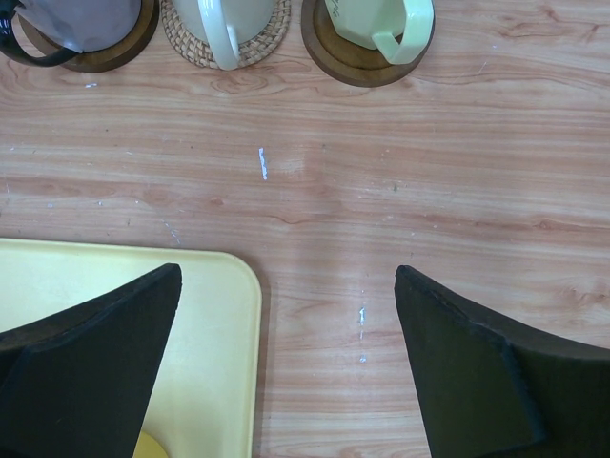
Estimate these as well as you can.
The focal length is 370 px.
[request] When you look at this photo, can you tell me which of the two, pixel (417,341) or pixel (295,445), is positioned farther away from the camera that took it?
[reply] pixel (295,445)
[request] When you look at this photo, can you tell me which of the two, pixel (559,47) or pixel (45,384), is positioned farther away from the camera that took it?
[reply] pixel (559,47)
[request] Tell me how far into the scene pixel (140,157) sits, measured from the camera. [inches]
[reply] approx. 11.6 in
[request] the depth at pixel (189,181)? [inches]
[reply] approx. 11.6 in
